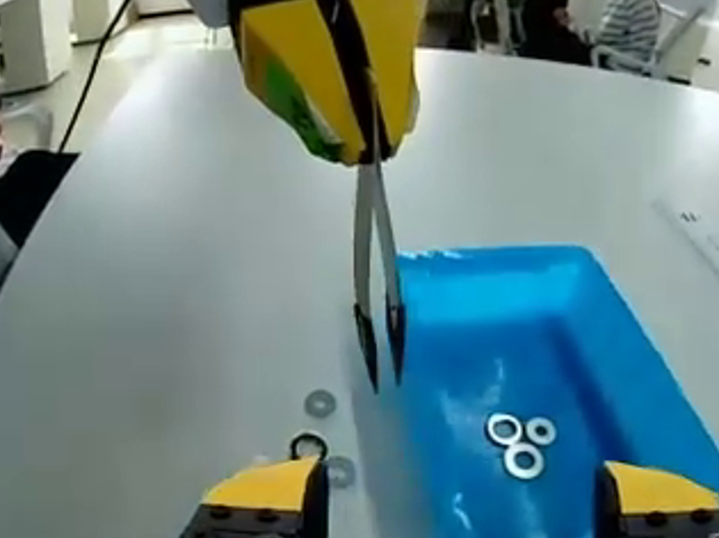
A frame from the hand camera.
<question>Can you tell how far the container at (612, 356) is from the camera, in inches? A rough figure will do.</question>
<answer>Around 9 in.</answer>
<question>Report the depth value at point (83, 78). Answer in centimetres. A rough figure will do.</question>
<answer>Around 267 cm.</answer>
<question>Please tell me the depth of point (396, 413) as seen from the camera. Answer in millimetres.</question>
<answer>Around 237 mm.</answer>
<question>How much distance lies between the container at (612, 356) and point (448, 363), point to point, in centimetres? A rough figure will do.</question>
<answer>Around 9 cm.</answer>
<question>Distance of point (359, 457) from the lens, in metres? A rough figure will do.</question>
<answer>Around 0.22 m.</answer>
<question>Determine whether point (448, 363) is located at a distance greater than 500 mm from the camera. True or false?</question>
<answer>False.</answer>
